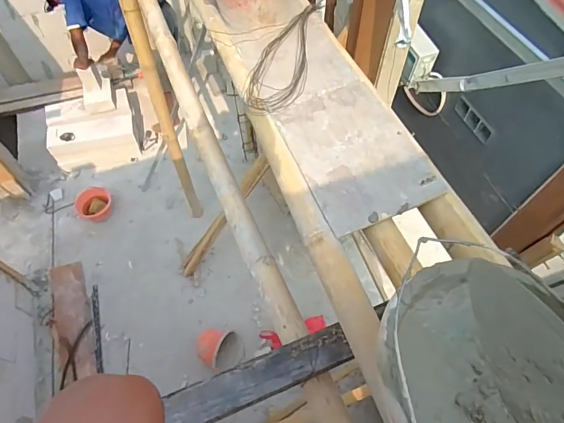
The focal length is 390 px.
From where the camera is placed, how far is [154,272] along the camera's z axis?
2432mm

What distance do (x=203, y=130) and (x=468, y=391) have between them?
810 millimetres

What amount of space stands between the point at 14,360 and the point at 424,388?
7.011 feet

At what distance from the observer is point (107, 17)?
2.217 meters

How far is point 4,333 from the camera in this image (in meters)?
1.879

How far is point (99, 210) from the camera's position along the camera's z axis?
2481 millimetres

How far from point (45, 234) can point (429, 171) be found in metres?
2.461

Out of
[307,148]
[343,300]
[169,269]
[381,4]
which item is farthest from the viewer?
[169,269]

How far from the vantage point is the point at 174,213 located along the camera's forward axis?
2.578 meters

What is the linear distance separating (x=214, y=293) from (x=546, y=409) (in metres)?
2.115

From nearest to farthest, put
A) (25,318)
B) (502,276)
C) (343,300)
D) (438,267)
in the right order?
(502,276), (438,267), (343,300), (25,318)

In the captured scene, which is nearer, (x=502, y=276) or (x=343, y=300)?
(x=502, y=276)

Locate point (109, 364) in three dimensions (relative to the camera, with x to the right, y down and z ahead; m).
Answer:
(-0.926, 0.821, 2.105)

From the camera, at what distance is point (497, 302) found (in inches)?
14.34

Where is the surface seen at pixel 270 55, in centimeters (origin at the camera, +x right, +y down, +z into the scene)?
(-2.7, -35.2, 88.2)

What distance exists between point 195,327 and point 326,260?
5.895ft

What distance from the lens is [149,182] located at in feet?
8.539

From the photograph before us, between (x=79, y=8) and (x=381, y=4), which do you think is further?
(x=79, y=8)

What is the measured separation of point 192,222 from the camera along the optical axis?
256.2 cm

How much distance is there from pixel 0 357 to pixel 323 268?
1.897m

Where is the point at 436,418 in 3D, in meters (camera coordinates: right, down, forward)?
(0.159, 0.213, 0.408)

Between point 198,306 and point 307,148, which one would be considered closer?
point 307,148

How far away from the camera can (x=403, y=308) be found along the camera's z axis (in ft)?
1.470
